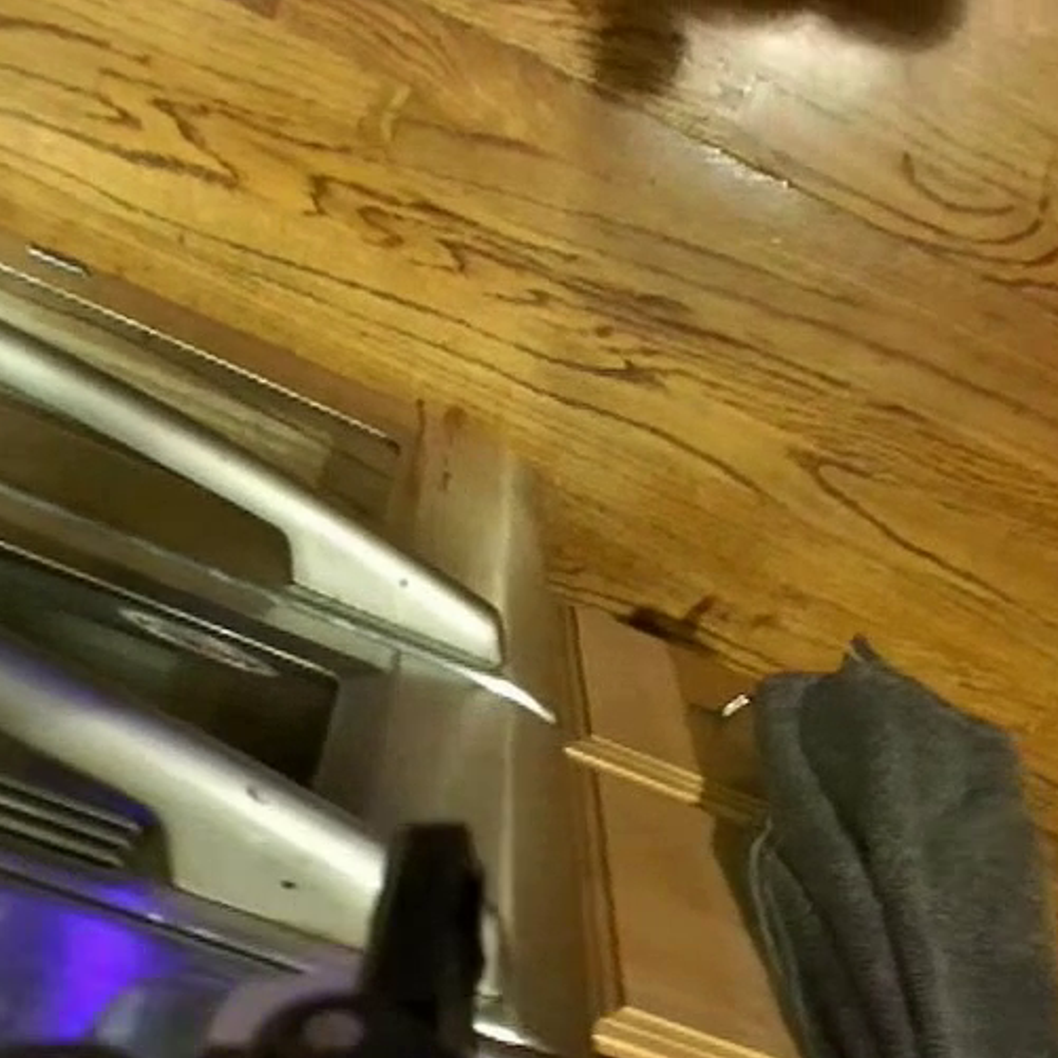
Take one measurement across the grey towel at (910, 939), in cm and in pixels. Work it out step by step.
Physical span: about 13.1 cm
Edges: (772, 968), (1043, 913)
Span in pixels = sqrt((1043 - 772)^2 + (968 - 913)^2) = 277 px
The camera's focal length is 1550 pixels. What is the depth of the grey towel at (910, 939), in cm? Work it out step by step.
Distance = focal length * physical span / span in pixels = 1550 * 13.1 / 277 = 73.3 cm
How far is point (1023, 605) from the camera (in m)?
1.327
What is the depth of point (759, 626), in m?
1.320
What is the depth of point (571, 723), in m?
0.942
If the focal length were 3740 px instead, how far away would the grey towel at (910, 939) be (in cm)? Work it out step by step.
Distance = focal length * physical span / span in pixels = 3740 * 13.1 / 277 = 176.9 cm
